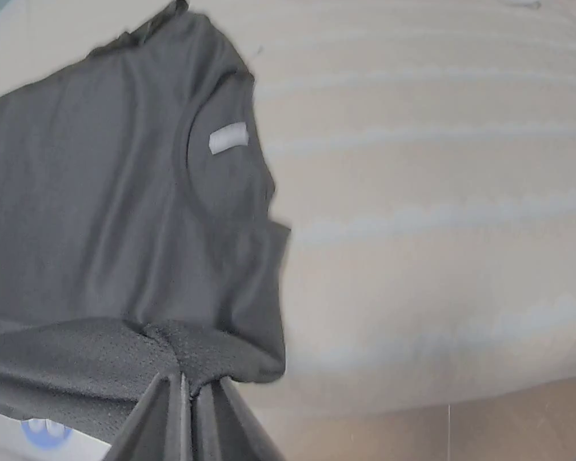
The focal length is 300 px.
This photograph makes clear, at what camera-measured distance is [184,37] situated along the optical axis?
0.32 meters

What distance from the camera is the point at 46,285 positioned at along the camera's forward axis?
0.17m

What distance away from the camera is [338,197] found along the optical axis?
0.22m

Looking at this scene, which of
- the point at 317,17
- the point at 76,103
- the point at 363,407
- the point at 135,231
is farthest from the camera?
the point at 317,17

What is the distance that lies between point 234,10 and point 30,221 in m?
0.38

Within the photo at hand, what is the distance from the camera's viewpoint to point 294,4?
35.3cm

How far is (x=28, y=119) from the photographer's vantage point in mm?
262

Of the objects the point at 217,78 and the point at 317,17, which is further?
the point at 317,17

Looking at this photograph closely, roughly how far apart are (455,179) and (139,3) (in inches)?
21.67

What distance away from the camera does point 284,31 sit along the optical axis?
0.32 m

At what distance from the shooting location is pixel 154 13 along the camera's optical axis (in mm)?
370

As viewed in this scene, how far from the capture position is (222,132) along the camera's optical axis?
0.789ft

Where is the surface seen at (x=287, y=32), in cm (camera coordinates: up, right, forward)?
(23.2, 1.3, 31.8)

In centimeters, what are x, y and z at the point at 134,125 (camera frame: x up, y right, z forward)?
(10.3, -14.4, 24.8)

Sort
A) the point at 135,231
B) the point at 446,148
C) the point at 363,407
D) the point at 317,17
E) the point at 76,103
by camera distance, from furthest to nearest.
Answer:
the point at 317,17
the point at 76,103
the point at 446,148
the point at 135,231
the point at 363,407

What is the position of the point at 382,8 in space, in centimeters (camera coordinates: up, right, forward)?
(28.3, 14.5, 34.5)

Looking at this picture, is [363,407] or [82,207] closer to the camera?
[363,407]

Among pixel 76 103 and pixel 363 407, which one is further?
pixel 76 103

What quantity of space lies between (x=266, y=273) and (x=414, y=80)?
0.24m

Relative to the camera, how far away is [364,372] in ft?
0.57

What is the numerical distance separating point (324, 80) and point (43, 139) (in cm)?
31.2

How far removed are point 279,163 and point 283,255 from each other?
76 mm

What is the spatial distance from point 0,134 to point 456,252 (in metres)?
0.51
